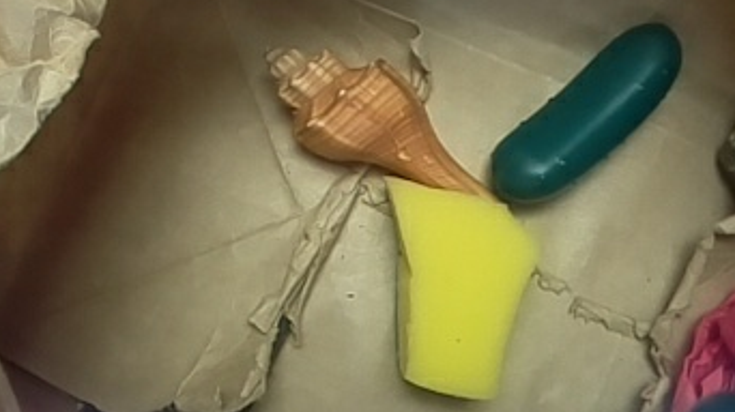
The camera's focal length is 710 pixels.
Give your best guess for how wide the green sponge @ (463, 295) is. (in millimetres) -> about 36 mm
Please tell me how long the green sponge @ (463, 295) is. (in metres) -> about 0.056 m
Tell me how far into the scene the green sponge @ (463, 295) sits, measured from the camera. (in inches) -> about 7.6 in
